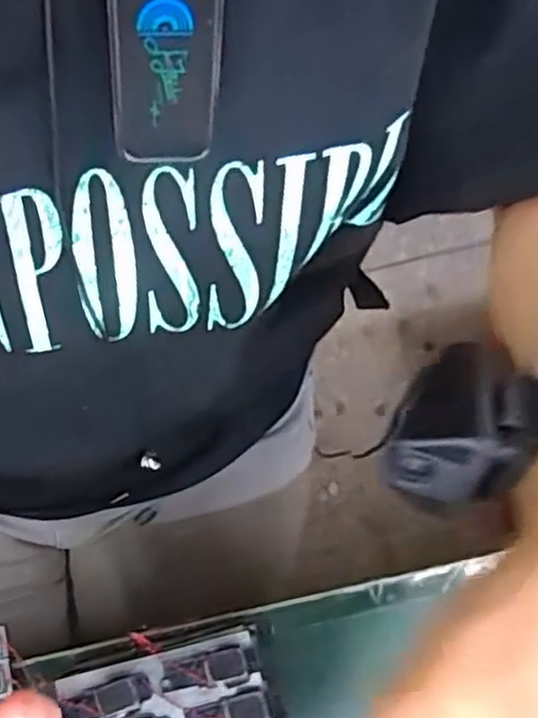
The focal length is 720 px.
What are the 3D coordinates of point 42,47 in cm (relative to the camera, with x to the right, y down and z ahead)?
(-5.5, -7.3, 18.6)

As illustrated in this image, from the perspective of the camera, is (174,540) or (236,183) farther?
(174,540)

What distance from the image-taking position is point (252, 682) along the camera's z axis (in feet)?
0.887

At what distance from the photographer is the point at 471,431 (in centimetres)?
23.4

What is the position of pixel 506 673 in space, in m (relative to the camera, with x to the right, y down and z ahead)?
(0.055, 0.073, 0.164)

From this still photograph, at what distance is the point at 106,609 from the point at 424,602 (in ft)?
0.773

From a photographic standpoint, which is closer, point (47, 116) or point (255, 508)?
point (47, 116)

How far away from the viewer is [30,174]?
0.684 feet

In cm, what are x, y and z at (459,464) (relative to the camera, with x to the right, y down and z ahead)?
(5.8, 3.4, 23.1)

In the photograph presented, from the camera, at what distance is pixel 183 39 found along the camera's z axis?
0.621ft

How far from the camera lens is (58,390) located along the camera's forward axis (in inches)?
10.92

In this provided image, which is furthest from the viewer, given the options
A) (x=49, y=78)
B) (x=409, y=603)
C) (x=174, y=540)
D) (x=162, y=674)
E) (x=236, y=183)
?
(x=174, y=540)

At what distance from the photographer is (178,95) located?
198mm

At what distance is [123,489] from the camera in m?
0.403

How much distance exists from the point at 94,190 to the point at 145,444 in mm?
167

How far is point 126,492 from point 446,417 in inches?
8.79

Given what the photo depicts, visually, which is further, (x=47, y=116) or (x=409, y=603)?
(x=409, y=603)

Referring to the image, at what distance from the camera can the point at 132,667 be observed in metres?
0.267

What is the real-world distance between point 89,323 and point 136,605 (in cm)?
28.0

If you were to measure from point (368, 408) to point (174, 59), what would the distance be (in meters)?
0.956

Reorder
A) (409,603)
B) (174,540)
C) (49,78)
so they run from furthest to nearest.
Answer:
(174,540), (409,603), (49,78)

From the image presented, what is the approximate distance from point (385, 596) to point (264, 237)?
17.5 cm

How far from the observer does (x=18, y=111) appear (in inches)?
7.64
